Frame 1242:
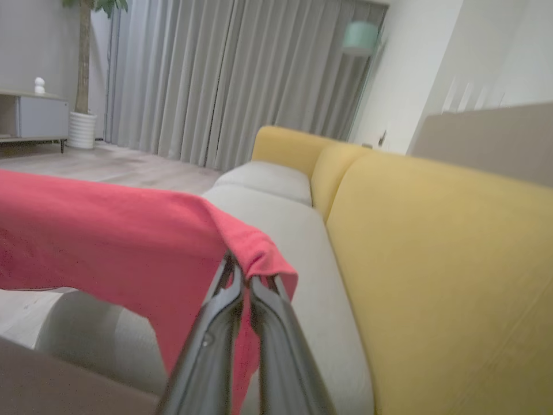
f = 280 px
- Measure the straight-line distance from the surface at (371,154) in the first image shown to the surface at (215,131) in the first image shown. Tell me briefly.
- ~8.3 ft
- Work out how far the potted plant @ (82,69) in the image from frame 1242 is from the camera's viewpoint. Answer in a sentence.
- That's 8.7 ft.
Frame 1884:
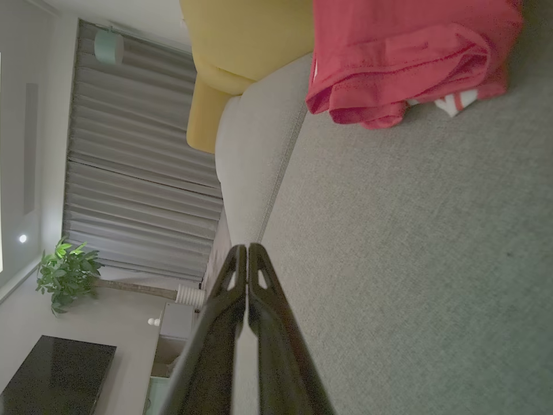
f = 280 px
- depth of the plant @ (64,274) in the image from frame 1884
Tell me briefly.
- About 9.2 ft.
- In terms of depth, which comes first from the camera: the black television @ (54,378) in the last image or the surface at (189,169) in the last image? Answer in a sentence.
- The black television @ (54,378) in the last image sits closer.
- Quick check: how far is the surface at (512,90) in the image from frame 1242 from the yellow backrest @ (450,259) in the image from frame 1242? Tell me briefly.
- Just about 4.2 ft.
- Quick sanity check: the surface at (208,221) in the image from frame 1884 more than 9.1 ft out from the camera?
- yes
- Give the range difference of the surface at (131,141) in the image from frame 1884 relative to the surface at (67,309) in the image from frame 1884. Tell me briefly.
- Close to 2.0 ft.
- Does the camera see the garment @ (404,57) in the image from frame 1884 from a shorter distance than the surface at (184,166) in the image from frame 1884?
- yes
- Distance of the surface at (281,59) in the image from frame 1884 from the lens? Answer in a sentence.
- It's 2.8 ft away.
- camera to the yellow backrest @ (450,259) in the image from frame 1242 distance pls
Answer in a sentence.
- The depth is 1.4 ft.
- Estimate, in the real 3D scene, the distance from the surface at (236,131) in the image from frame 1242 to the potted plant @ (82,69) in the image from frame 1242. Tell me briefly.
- Roughly 5.5 ft in a straight line.
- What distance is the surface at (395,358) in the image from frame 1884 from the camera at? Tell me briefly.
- Approximately 0.5 ft.
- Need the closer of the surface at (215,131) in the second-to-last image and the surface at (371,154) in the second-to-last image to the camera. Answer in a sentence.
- The surface at (371,154) in the second-to-last image is nearer the lens.
